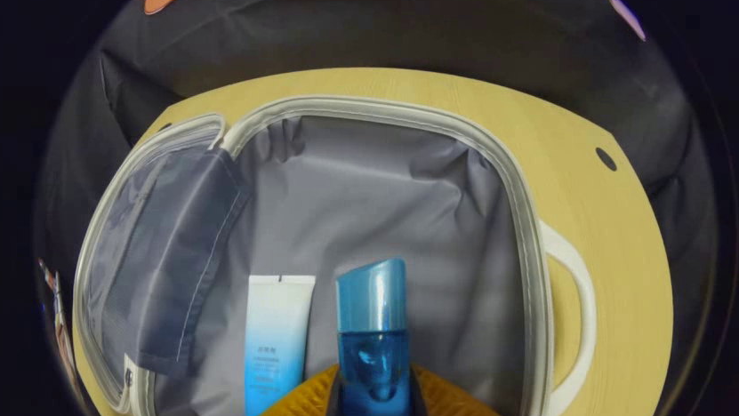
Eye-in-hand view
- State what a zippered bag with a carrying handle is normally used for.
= It is normally used for storing and carrying personal items.
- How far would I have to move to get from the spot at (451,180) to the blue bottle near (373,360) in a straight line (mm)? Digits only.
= 169
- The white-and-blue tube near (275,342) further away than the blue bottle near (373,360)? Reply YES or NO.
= YES
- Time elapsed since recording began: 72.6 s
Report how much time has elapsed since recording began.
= 72.6 s
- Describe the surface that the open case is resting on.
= It rests on a light yellowish, wood-look tabletop.
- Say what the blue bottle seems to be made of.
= It seems to be made of shiny, translucent plastic or glass.
